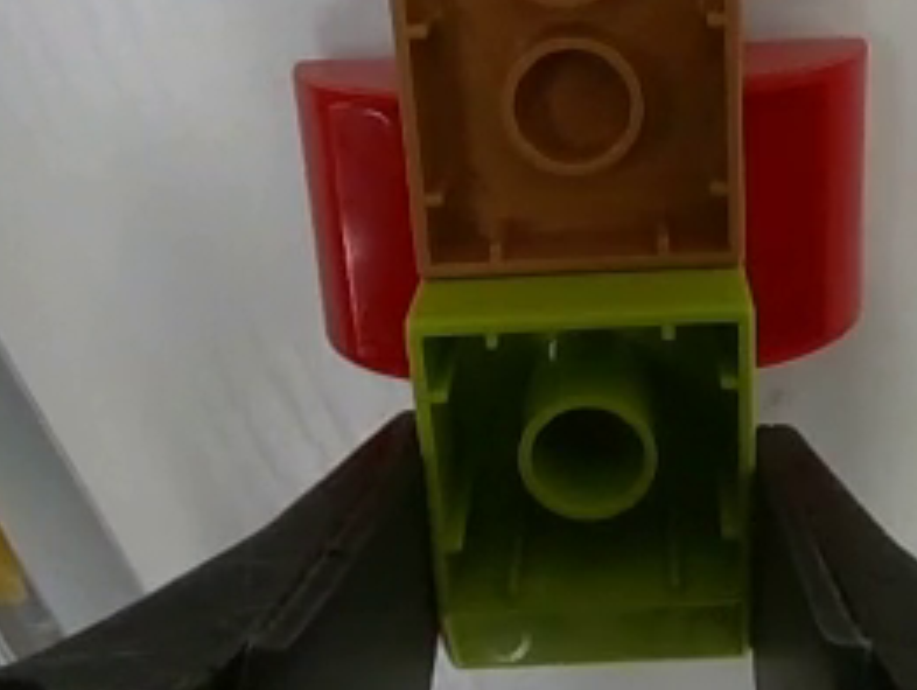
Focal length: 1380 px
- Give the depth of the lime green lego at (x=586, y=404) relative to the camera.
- 4.9 inches.
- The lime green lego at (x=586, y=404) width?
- Close to 1.2 inches.
